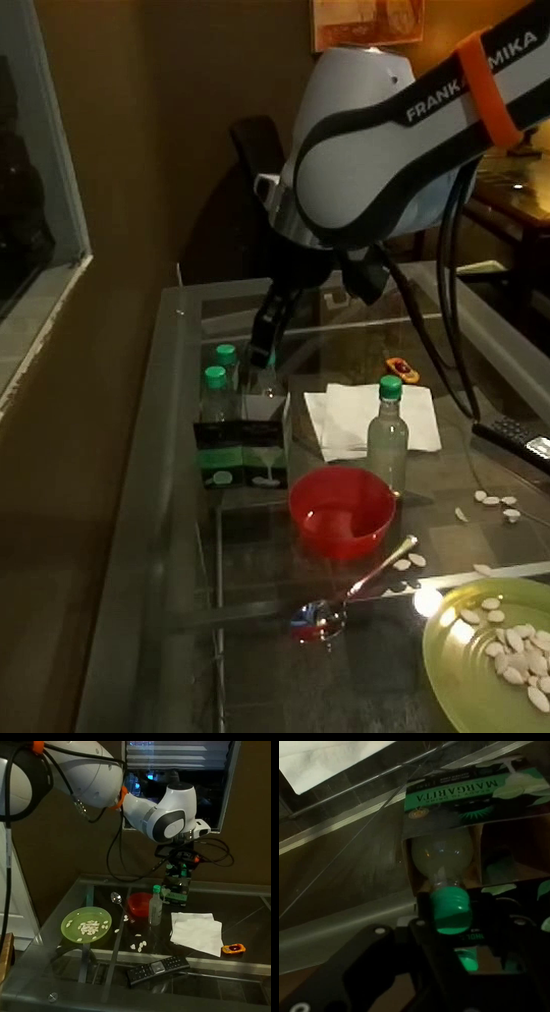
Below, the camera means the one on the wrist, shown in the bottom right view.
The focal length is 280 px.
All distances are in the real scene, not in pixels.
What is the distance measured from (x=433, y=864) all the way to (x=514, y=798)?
75 mm

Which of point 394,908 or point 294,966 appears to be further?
point 294,966

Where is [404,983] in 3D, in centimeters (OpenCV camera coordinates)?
(-1.6, 16.7, 43.0)

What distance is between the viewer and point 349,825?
1014mm

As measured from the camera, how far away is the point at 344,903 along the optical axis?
0.622 meters

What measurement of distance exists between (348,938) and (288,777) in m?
0.265

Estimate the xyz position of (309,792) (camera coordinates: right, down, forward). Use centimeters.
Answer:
(-39.1, -31.5, 101.9)

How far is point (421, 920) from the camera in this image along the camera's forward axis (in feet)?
0.426

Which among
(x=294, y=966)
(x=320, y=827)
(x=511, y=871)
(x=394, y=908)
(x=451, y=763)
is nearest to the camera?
(x=511, y=871)

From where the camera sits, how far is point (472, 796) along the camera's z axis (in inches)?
8.37

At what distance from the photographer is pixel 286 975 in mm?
514

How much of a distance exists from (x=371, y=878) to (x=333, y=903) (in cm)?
10.6

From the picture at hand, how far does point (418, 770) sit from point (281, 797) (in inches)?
20.64

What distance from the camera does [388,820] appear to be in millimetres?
875

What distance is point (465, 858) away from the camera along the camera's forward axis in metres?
0.189

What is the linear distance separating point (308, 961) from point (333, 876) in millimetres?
285

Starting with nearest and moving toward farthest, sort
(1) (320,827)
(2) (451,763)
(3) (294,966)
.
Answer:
(3) (294,966) → (2) (451,763) → (1) (320,827)

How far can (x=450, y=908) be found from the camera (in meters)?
0.154

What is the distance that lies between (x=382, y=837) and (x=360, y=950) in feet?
2.341

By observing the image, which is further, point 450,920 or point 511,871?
point 511,871

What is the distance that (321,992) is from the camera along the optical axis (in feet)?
0.276

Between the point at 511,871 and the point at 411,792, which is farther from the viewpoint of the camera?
the point at 411,792

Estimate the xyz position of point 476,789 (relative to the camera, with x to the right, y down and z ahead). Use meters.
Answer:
(0.049, -0.068, 0.219)
